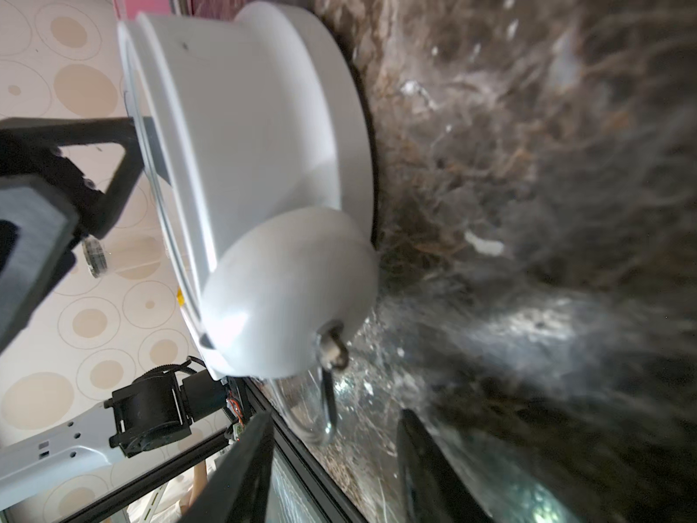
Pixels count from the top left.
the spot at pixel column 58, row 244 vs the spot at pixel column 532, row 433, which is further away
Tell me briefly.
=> The spot at pixel column 58, row 244 is further.
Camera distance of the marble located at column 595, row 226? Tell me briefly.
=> Approximately 5.2cm.
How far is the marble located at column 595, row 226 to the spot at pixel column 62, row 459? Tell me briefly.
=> Best guess: 51.3cm.
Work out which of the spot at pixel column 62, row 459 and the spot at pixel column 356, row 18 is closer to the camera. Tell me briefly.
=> Pretty sure it's the spot at pixel column 356, row 18.
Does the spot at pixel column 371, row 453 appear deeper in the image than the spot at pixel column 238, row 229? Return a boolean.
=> true
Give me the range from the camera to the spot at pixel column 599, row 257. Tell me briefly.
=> It's roughly 5.3cm from the lens.
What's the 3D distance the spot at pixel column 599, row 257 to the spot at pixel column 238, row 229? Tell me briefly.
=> About 7.3cm.
